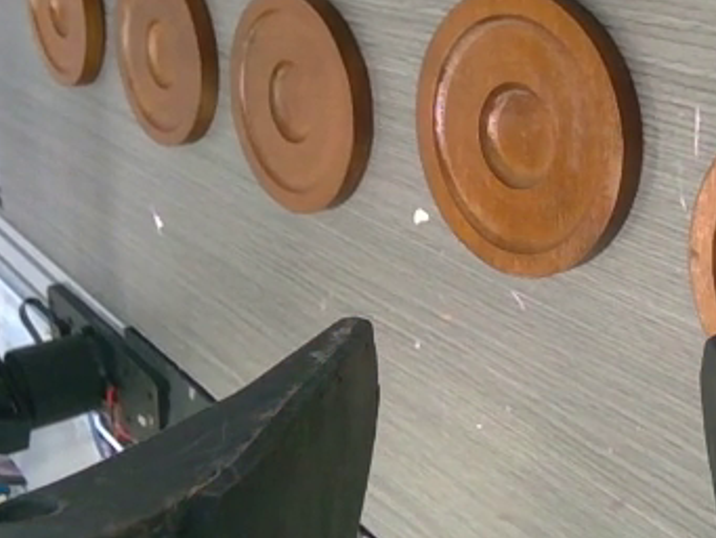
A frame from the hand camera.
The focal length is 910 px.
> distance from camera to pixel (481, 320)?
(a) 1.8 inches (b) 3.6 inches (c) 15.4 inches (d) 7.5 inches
(c) 15.4 inches
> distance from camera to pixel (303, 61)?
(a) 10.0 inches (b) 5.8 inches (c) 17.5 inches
(c) 17.5 inches
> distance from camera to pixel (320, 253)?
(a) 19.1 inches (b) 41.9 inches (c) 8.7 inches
(a) 19.1 inches
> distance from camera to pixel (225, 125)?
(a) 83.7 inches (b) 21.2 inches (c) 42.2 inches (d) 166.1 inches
(b) 21.2 inches
